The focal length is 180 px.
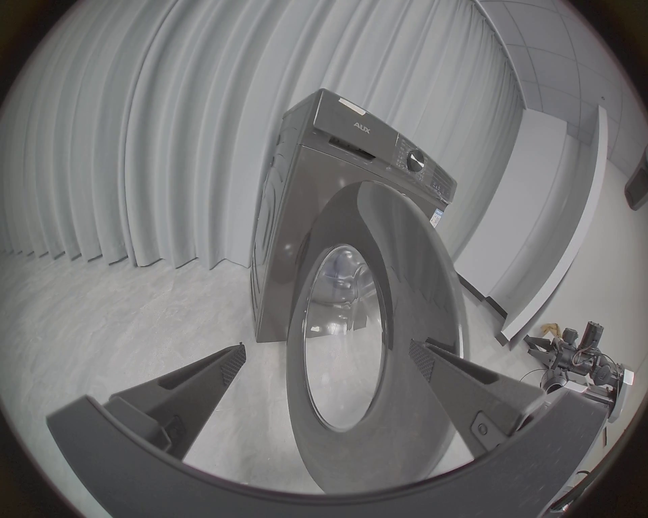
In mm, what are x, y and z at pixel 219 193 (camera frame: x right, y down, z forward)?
(-485, -305, 716)

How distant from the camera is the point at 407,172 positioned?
1.347ft

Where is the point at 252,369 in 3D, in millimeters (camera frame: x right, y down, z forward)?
(-264, 414, 561)

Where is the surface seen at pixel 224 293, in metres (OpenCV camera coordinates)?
(-0.495, 0.177, 0.804)

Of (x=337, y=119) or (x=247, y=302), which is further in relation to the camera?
(x=247, y=302)

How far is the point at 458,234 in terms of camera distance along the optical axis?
72.00 inches

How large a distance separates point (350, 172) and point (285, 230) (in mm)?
198

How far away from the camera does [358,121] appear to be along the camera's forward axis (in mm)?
302

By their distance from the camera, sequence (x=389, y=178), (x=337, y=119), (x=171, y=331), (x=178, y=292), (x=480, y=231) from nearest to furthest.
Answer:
(x=337, y=119)
(x=389, y=178)
(x=171, y=331)
(x=178, y=292)
(x=480, y=231)

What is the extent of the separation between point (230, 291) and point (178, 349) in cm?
38.4

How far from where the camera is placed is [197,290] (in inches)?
29.50

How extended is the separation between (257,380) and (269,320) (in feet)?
0.768

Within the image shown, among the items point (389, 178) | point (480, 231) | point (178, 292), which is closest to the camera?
point (389, 178)

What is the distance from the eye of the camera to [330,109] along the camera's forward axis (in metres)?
0.271

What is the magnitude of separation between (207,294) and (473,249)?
3.018 metres

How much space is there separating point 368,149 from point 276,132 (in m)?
0.513

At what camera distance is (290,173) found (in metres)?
0.337

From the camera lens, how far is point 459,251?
7.056 ft

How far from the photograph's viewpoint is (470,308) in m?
1.644

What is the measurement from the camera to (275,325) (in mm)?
606

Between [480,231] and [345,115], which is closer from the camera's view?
[345,115]

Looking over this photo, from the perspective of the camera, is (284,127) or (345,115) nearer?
(345,115)

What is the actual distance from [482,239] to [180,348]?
10.376 feet
